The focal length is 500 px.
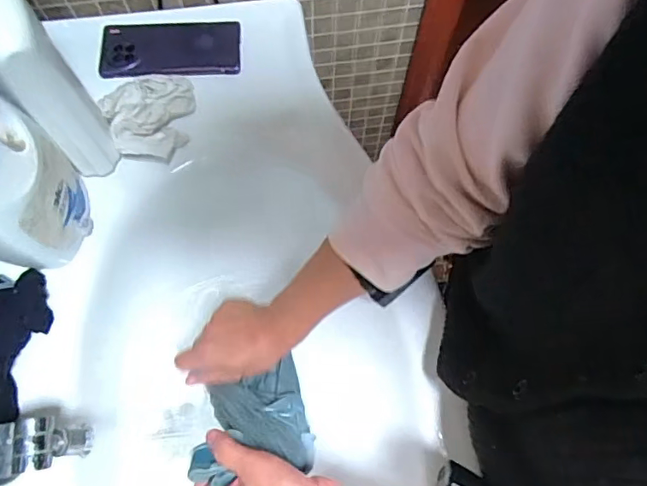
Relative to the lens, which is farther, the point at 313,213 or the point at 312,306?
the point at 313,213

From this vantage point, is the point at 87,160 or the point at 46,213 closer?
the point at 46,213

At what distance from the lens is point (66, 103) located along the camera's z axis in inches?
17.89

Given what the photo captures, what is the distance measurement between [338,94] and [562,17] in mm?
887

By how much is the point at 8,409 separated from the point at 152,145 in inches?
11.48

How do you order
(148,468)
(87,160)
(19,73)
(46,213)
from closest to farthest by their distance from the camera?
(19,73), (46,213), (87,160), (148,468)

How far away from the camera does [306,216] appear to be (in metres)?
0.601

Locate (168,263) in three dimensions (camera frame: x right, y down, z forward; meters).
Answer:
(-0.191, 0.025, 0.620)

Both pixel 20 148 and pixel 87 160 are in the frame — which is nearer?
pixel 20 148

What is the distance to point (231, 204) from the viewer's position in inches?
23.69

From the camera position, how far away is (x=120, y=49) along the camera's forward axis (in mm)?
607

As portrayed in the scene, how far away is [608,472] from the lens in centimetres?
23.6

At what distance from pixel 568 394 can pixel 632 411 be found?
52 millimetres

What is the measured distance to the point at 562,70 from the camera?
232mm

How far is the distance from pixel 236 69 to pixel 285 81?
63 mm

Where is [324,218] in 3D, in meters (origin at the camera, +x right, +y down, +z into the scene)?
(0.001, -0.029, 0.599)

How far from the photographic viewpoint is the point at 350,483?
0.531 meters

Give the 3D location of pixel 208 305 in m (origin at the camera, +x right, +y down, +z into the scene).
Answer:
(-0.147, 0.081, 0.644)

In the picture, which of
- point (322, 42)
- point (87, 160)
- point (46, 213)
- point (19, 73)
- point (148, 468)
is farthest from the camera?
point (322, 42)

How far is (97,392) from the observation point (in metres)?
0.601

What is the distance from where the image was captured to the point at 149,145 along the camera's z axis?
539 mm

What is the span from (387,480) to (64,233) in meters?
0.401

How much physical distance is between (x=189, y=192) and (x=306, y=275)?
0.707 ft
